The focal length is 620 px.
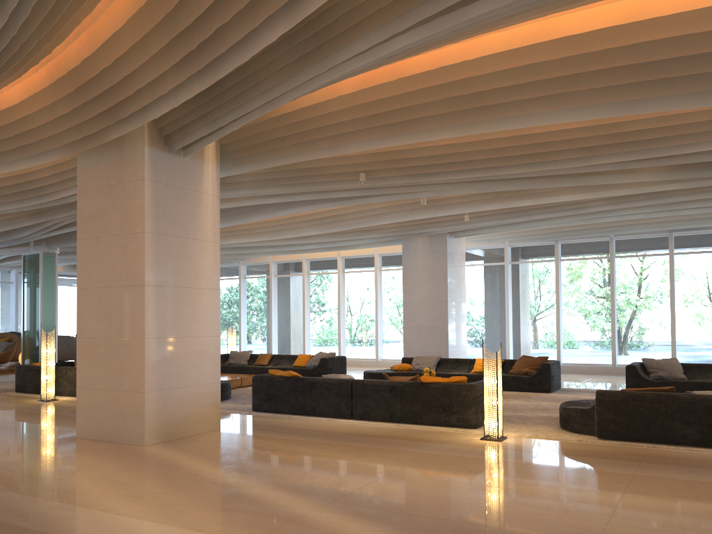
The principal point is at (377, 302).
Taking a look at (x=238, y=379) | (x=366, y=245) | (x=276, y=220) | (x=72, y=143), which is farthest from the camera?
(x=366, y=245)

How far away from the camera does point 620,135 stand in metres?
7.85

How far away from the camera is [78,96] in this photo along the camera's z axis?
6552 millimetres

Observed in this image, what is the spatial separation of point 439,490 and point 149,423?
3796mm

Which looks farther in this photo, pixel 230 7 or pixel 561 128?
pixel 561 128

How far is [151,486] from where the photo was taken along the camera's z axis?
541 cm

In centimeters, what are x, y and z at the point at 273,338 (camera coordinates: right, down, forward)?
(-354, 122, 2104)

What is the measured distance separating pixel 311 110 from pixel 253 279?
15.0m

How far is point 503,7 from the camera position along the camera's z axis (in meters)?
4.32

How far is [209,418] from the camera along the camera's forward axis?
808 centimetres

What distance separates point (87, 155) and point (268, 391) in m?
4.19

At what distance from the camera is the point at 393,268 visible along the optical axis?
19.0 meters

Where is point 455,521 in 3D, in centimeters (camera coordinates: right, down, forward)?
(56, 155, 437)

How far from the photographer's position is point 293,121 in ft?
24.4

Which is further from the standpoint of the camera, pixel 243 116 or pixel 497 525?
pixel 243 116

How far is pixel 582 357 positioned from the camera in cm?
1625

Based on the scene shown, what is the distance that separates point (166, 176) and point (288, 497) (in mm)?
4427

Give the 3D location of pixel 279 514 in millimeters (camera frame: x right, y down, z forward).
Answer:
(-722, 1572, 4566)

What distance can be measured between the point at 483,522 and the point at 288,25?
12.4 ft

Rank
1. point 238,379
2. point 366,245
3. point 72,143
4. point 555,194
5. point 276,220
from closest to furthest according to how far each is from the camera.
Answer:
point 72,143 < point 555,194 < point 238,379 < point 276,220 < point 366,245

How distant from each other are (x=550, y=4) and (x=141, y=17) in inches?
131

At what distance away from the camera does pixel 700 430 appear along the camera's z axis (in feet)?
21.8

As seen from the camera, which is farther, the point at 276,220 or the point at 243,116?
the point at 276,220
